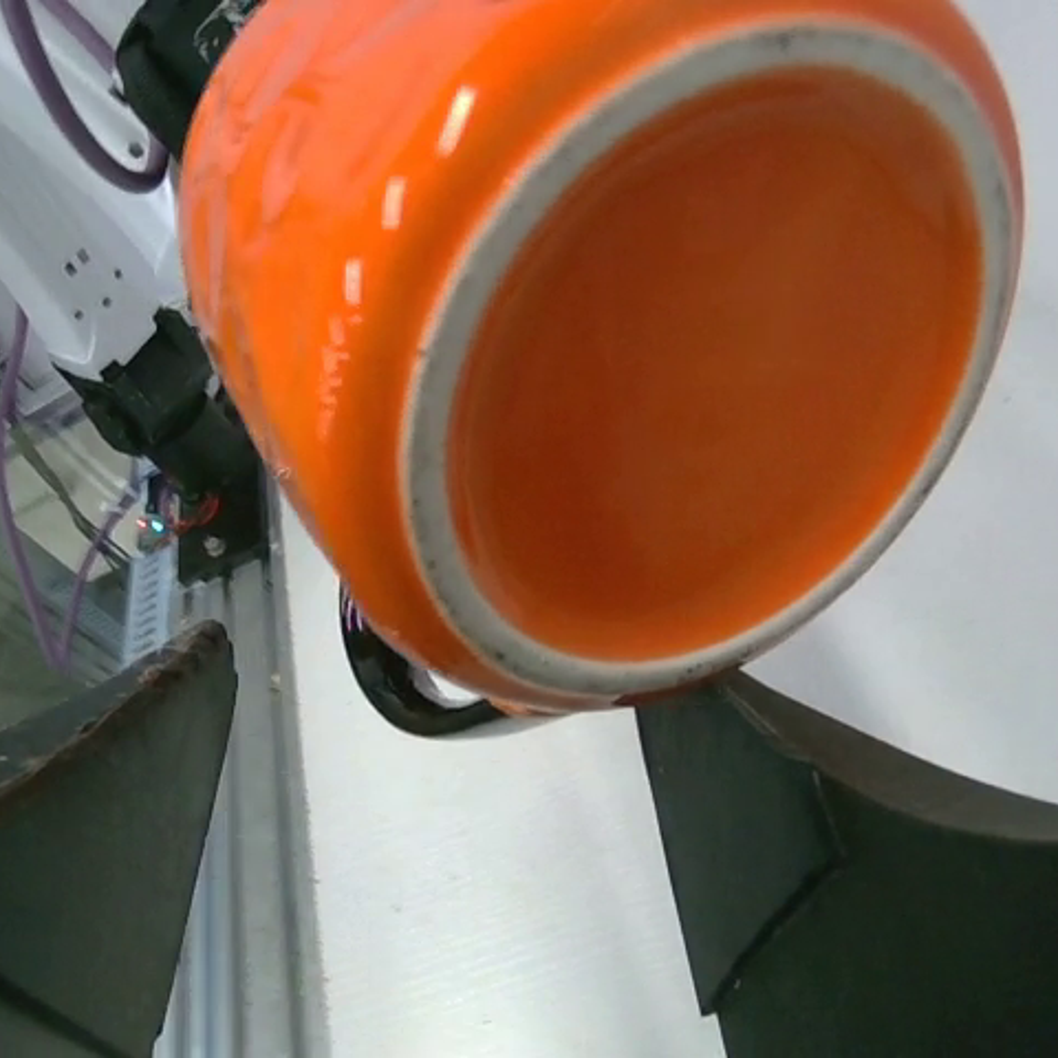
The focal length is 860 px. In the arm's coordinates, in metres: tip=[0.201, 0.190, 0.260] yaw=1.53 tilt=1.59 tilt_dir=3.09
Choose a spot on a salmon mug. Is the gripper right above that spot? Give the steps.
Salmon mug: at (602, 307)
Where the gripper would land: (711, 973)
Offset right in the picture ≈ 0.048 m, after correcting for the viewing angle (in raw pixels, the point is left of the landing spot)
Offset up in the picture ≈ -0.020 m, after correcting for the viewing angle (in raw pixels, the point is above the landing spot)
Picture right, in the arm's axes = (cos(yaw), sin(yaw)) = (cos(1.53), sin(1.53)) = (0.041, 0.999)
Picture up, in the arm's axes = (-sin(yaw), cos(yaw)) = (-0.999, 0.041)
Move = offset right * picture right + offset up * picture up = 0.048 * (0.041, 0.999) + (-0.020) * (-0.999, 0.041) = (0.022, 0.047) m
Target = tip + move = (0.201, 0.190) + (0.022, 0.047) = (0.223, 0.237) m
Distance to move = sqrt(0.022^2 + 0.047^2) = 0.052 m
Lined up (within 0.02 m)? 0.052 >= 0.02, so no
